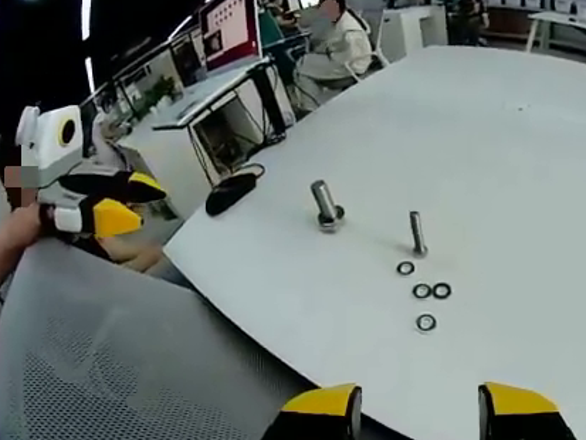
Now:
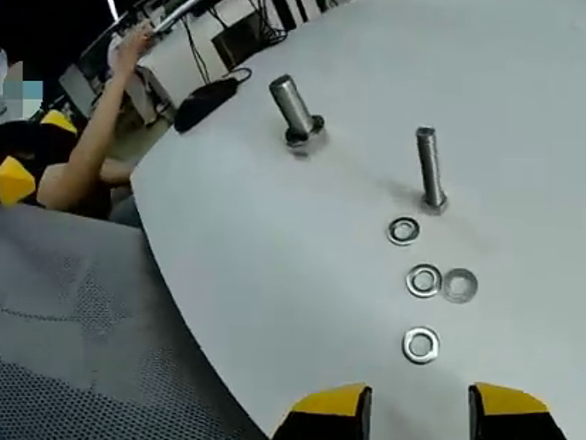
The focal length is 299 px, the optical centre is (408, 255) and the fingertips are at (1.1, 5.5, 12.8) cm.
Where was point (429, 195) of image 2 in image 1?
[417, 248]
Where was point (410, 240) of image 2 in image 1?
[409, 274]
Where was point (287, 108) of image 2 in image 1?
[321, 202]
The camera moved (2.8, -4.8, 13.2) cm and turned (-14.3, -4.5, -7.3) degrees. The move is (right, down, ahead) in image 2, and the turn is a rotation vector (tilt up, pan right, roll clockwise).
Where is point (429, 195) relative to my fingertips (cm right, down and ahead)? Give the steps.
In image 1: (417, 248)
Lens distortion: small
Corrected for the turn = (417, 248) rotated by (14.3, 4.5, 7.3) degrees = (447, 174)
Shift in y = 174 − 195 = -21 px
Pixels from centre = 174 − 255 = -81 px
Depth = (focal length × move down − pixels from centre × move ahead) / shift = (299 × (-4.8) − (-81) × 13.2) / (-21) = (-1435.2 − (-1069.2)) / (-21) = -366 / (-21) = 17.4 cm
Right of the camera = (x − centre x) × depth / focal length = (429 − 408) × 17.4 / 299 = 1.2 cm
Down from the camera = (y − centre y) × depth / focal length = (195 − 255) × 17.4 / 299 = -3.5 cm
Offset = (right, down, depth) − fingertips = (1.2, -3.5, 17.4) − (1.1, 5.5, 12.8) = (0.1, -9.0, 4.6) cm
Between the fingers? no
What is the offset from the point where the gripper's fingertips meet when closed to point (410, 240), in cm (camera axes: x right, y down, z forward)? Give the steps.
In image 1: (409, 274)
Lens distortion: small
Corrected for the turn = (409, 274) rotated by (14.3, 4.5, 7.3) degrees = (435, 200)
Shift in y = 200 − 240 = -40 px
Pixels from centre = 200 − 255 = -55 px
Depth = (focal length × move down − pixels from centre × move ahead) / shift = (299 × (-4.8) − (-55) × 13.2) / (-40) = (-1435.2 − (-726)) / (-40) = -709.2 / (-40) = 17.7 cm
Right of the camera = (x − centre x) × depth / focal length = (410 − 408) × 17.7 / 299 = 0.1 cm
Down from the camera = (y − centre y) × depth / focal length = (240 − 255) × 17.7 / 299 = -0.9 cm
Offset = (right, down, depth) − fingertips = (0.1, -0.9, 17.7) − (1.1, 5.5, 12.8) = (-1.0, -6.4, 4.9) cm
Between the fingers? no
